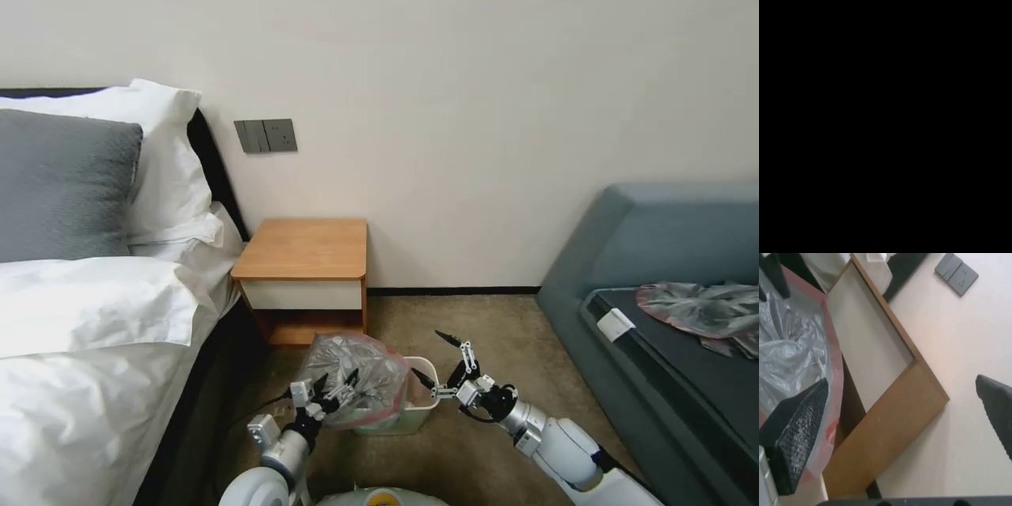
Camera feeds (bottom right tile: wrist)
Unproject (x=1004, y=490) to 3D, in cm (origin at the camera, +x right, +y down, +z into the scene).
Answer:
(34.2, 24.0, 50.3)

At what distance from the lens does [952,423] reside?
2.034ft

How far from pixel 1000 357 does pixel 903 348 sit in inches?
14.99

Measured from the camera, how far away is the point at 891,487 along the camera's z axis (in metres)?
0.685

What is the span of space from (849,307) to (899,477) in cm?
49.3

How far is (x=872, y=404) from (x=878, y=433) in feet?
0.312

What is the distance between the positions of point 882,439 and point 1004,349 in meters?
0.459

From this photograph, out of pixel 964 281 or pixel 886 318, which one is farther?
pixel 964 281

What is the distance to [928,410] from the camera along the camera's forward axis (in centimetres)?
58.1

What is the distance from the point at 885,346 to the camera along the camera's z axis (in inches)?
17.47

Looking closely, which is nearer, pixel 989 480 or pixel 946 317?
pixel 989 480

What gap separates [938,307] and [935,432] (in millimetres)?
385

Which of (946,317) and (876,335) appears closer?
(876,335)

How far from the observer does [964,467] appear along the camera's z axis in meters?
0.571

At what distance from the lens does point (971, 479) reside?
55.4 cm

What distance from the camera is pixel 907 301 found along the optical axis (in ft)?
2.741

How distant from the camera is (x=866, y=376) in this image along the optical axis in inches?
17.81

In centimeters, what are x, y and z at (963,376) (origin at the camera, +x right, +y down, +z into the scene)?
(27.9, -0.9, 63.4)

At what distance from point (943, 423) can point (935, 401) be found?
0.366 ft

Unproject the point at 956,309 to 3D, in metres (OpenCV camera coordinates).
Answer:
(0.281, -0.210, 0.699)

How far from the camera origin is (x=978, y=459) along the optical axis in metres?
0.556
